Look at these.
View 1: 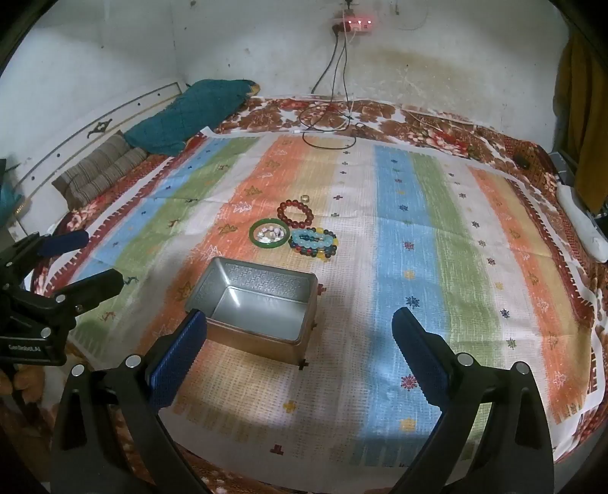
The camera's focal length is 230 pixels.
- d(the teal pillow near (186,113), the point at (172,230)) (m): 0.653
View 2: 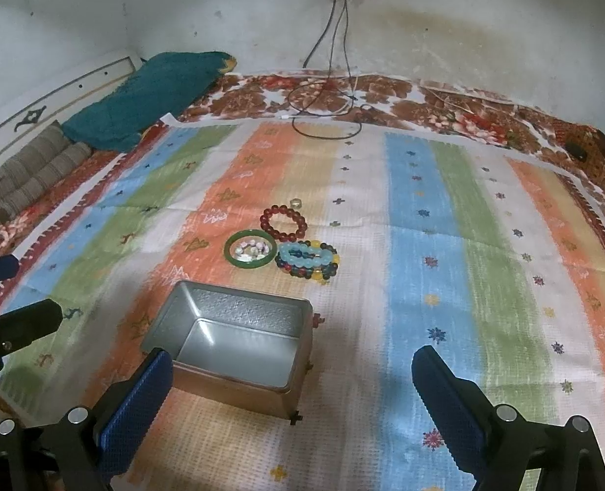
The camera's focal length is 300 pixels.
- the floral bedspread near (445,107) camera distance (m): 0.810
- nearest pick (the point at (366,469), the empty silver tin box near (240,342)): point at (366,469)
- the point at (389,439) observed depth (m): 0.220
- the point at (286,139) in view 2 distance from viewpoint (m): 0.677
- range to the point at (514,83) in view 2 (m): 0.776
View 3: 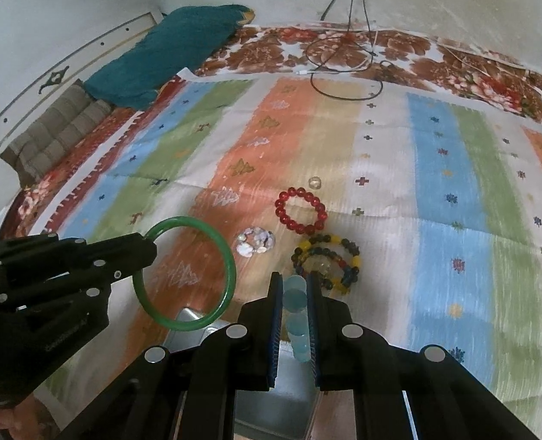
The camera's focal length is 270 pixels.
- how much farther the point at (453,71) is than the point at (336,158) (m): 0.145
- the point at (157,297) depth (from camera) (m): 0.294
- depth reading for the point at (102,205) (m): 0.429
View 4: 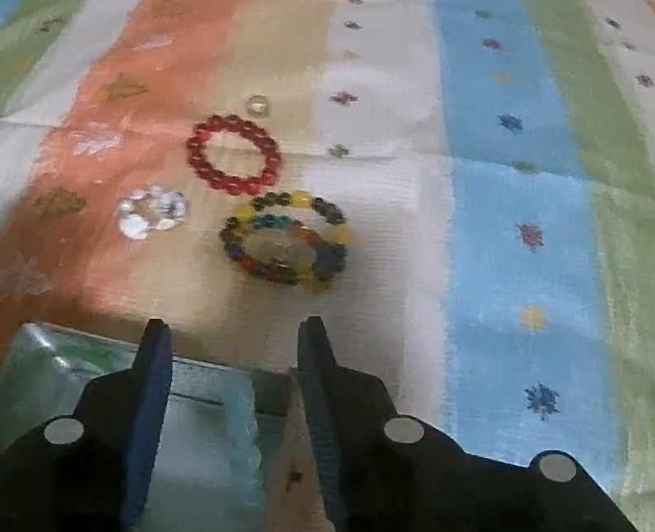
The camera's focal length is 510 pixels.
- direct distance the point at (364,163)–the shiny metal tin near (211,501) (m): 0.246
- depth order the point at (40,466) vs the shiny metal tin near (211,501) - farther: shiny metal tin near (211,501)
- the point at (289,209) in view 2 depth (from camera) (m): 0.472
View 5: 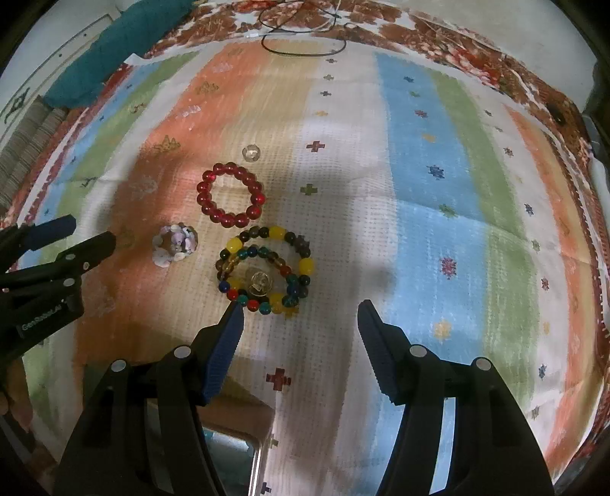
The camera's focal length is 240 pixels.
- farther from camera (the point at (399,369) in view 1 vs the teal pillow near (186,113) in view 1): teal pillow near (186,113) in view 1
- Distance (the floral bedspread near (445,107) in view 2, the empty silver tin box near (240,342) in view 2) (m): 0.907
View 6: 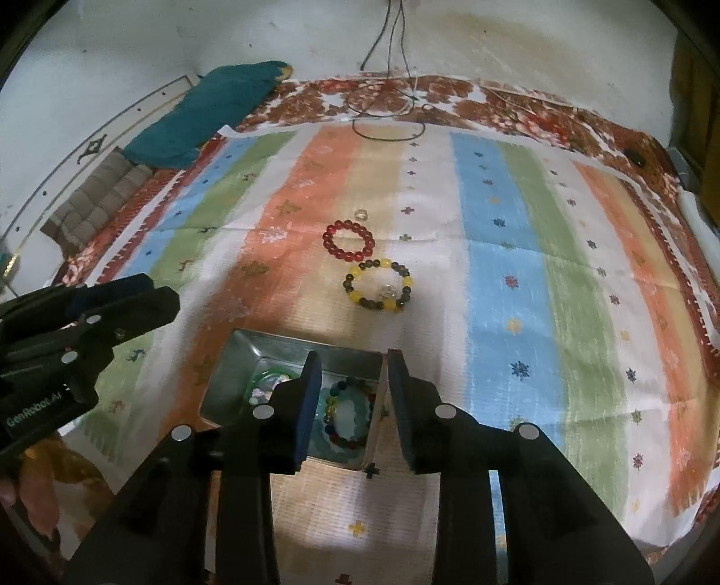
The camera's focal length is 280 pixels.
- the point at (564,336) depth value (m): 0.261
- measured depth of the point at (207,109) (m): 0.634
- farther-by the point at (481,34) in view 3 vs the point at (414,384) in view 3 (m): 0.453
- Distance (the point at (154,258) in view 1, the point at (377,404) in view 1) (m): 0.427
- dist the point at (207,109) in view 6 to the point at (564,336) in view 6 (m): 1.036
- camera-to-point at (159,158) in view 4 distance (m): 0.358
